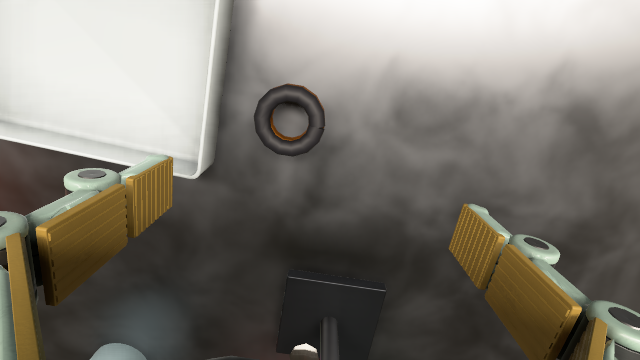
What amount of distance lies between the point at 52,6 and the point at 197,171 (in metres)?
0.149

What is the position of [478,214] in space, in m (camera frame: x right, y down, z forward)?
(0.090, 0.020, 0.188)

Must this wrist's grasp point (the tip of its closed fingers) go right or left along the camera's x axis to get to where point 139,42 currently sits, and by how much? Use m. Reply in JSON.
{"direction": "left", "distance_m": 0.126}

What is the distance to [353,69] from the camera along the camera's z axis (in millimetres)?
242

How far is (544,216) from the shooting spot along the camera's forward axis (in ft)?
0.919

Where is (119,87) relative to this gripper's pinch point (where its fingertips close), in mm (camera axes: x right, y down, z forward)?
(-146, -83, 40)

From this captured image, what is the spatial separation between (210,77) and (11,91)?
16.3cm

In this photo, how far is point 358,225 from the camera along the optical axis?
28.5 centimetres

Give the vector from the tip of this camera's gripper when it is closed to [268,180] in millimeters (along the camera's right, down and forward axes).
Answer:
(-40, -14, 67)

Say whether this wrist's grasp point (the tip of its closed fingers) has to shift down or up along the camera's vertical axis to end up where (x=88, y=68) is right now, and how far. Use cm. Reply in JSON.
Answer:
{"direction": "up", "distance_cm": 9.6}

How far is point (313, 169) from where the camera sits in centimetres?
26.8

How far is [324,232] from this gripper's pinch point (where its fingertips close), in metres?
0.089

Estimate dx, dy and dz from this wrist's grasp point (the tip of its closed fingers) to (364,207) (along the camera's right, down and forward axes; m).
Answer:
(0.039, 0.008, 0.074)

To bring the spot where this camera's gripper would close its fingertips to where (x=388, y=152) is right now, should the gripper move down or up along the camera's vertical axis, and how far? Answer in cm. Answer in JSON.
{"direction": "up", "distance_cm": 3.7}

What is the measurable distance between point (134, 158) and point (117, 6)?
0.104 m

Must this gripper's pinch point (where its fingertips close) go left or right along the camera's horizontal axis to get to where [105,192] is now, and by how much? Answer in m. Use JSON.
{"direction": "left", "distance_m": 0.088}

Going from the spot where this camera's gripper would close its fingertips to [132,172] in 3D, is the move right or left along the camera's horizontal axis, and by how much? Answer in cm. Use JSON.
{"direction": "left", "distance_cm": 9.0}

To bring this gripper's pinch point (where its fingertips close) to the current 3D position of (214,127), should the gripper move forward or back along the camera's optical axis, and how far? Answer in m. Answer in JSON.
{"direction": "forward", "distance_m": 0.039}

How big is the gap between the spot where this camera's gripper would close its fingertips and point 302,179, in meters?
0.069

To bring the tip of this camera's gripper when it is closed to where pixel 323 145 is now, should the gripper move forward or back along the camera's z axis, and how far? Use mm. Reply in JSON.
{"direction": "forward", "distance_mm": 57}
